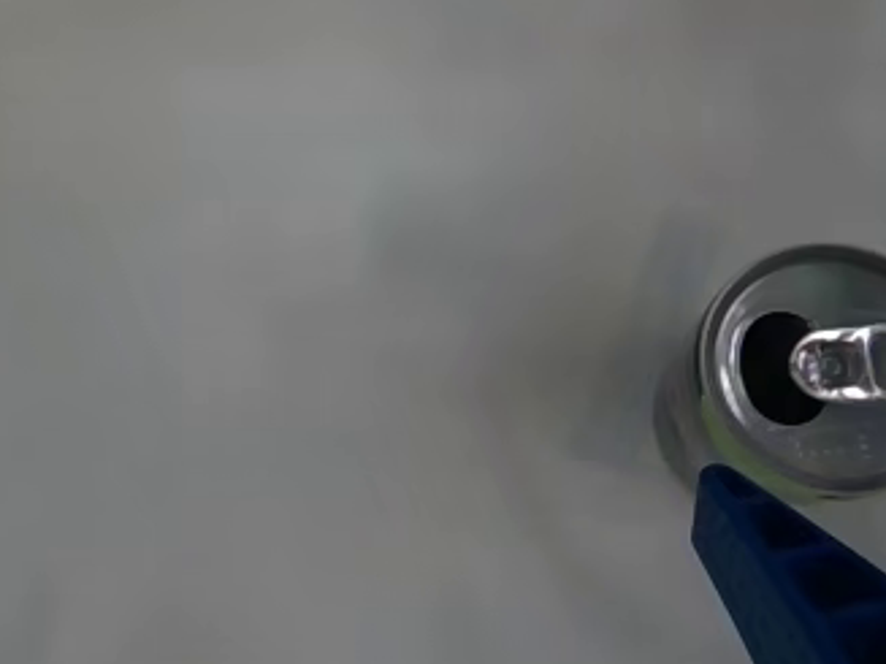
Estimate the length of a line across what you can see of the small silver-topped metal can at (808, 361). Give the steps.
Real size ≈ 5.2 cm
Endpoints: (808, 247), (808, 497)
Size in the image = 497 - 247 = 250 px
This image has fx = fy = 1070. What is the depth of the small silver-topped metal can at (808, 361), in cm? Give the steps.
Distance = focal length × real size / size in the image = 1070 × 5.2 / 250 = 22.3 cm
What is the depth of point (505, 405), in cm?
33.0
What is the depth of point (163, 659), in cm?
32.9
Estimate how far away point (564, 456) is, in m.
0.322
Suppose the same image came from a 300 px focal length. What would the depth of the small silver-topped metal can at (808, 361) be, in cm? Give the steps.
Distance = focal length × real size / size in the image = 300 × 5.2 / 250 = 6.2 cm
